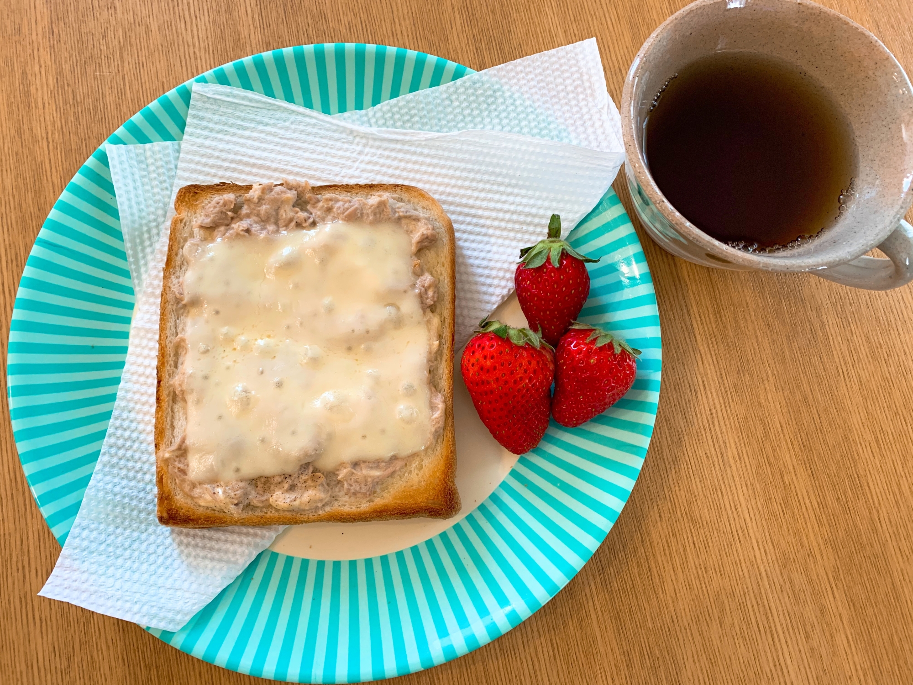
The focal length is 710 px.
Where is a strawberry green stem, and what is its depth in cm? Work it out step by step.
Position in the image: (549, 248)
Edge pixels: (519, 258), (567, 242)
Span in the image = sqrt((567 - 519)**2 + (258 - 242)**2) = 51 px
Real span ~ 1.8 cm
Distance from the camera = focal length * real span / span in the image = 710 * 1.8 / 51 = 25.1 cm
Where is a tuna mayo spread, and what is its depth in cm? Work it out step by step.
Position in the image: (304, 349)
Edge pixels: (279, 505), (326, 198)
Span in the image = sqrt((326 - 279)**2 + (505 - 198)**2) = 311 px
Real span ~ 11.1 cm
Distance from the camera = focal length * real span / span in the image = 710 * 11.1 / 311 = 25.3 cm
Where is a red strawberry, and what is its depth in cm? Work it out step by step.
Position in the image: (509, 382)
Edge pixels: (495, 321), (526, 451)
Span in the image = sqrt((526 - 495)**2 + (451 - 321)**2) = 134 px
Real span ~ 4.6 cm
Distance from the camera = focal length * real span / span in the image = 710 * 4.6 / 134 = 24.4 cm
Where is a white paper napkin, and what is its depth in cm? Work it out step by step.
Position in the image: (140, 172)
Edge pixels: (40, 592), (592, 40)
Span in the image = sqrt((592 - 40)**2 + (592 - 40)**2) = 781 px
Real span ~ 29.6 cm
Distance from the camera = focal length * real span / span in the image = 710 * 29.6 / 781 = 26.9 cm
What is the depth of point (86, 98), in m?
0.292
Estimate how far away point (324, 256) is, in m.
0.255
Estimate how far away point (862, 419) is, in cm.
28.2
